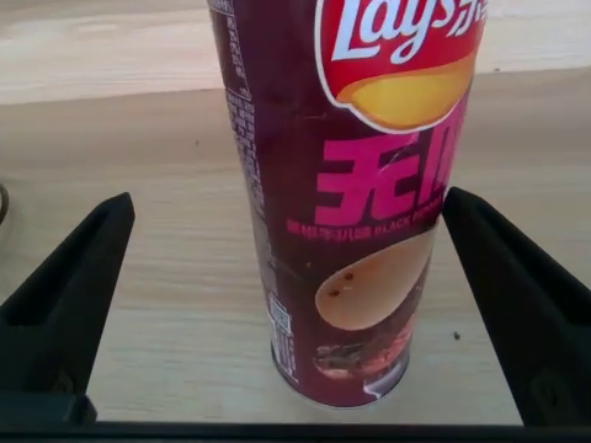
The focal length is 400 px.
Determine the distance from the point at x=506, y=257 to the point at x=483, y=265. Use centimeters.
1.0 cm
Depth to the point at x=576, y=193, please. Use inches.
10.7 in
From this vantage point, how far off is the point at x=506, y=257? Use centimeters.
9.5 cm
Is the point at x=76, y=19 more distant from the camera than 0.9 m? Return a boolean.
false
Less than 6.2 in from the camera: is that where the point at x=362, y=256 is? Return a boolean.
true
